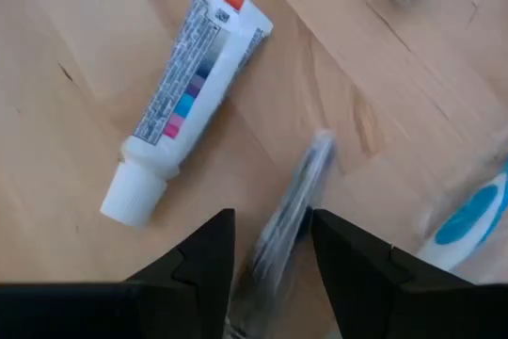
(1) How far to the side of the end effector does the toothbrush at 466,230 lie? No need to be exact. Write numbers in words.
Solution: right by six centimetres
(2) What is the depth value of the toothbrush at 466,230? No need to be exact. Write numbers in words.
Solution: ten centimetres
